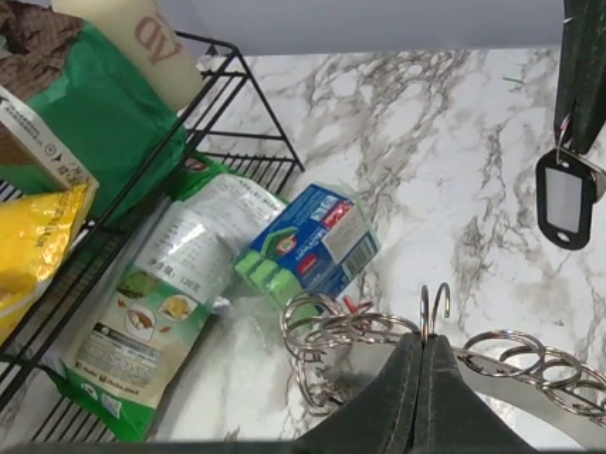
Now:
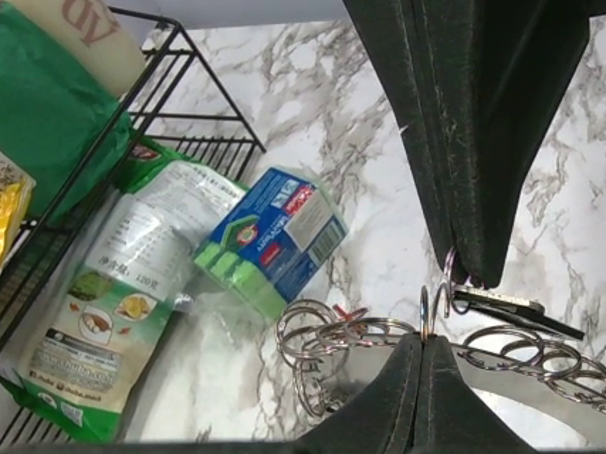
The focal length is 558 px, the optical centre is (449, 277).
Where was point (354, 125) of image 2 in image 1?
[389, 149]
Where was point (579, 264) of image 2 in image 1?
[603, 288]
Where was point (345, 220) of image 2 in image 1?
[378, 237]
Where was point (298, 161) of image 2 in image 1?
[337, 178]
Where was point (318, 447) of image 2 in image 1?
on the gripper
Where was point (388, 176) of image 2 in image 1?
[420, 198]
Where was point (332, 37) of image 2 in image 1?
[372, 68]
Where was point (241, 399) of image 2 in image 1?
[270, 402]
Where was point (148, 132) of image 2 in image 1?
[198, 148]
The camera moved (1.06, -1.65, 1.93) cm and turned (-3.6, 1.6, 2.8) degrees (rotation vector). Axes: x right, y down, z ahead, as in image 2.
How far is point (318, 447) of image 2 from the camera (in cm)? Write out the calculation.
Same point in image 1: it moves with the camera, so can't triangulate
Depth by eye ≈ 7.5 cm
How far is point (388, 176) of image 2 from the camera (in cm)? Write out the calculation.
Same point in image 1: (420, 198)
Lens distortion: small
With the camera's turn undone = (420, 198) rotated by (3.6, -1.6, -2.8) degrees = (399, 164)
Shift in y = 164 − 176 = -12 px
Pixels from centre = 164 − 277 = -113 px
Depth = (focal length × move down − pixels from centre × move ahead) ÷ shift = (558 × (-1.65) − (-113) × 1.93) ÷ (-12) = (-920.7 − (-218.09)) ÷ (-12) = -702.61 ÷ (-12) = 58.6 cm
